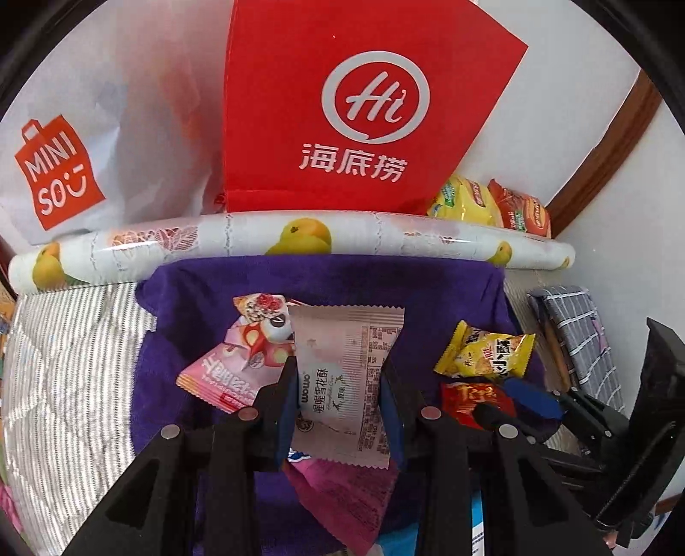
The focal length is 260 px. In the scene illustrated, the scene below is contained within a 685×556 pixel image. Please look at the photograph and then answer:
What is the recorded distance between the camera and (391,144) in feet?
0.640

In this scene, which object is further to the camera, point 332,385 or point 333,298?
point 333,298

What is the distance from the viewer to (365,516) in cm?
10.3

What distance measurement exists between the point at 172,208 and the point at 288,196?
0.110m

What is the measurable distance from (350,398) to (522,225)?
46.3 cm

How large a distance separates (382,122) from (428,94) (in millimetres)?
46

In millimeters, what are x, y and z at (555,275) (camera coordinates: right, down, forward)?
(436, -44, 393)

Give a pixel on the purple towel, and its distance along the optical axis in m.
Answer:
[325, 282], 0.218 m

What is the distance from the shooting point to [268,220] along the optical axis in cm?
19.0

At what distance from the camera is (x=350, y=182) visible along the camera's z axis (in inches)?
8.97

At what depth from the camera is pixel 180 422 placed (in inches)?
4.86

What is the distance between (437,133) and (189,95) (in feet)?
0.709

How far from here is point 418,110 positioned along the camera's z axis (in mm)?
166

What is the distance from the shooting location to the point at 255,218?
0.613 feet

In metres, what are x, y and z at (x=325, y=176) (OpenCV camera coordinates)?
(-0.011, -0.108, 0.218)

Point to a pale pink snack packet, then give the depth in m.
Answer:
[346, 376], 0.102 m

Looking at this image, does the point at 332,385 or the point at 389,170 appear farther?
the point at 389,170

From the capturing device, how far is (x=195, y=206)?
0.724 ft
